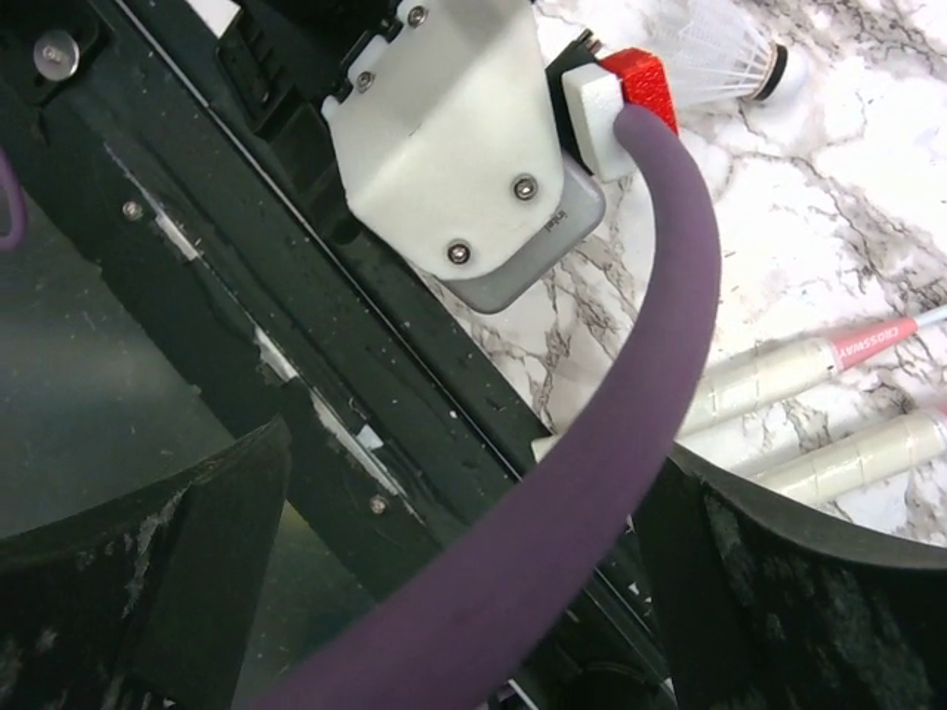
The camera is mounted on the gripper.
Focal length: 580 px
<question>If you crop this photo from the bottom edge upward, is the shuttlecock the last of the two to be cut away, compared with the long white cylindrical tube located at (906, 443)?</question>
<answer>yes</answer>
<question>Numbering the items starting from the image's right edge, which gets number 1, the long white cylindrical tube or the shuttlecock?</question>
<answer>the long white cylindrical tube</answer>
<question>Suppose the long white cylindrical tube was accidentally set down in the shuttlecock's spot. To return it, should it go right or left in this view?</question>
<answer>right</answer>
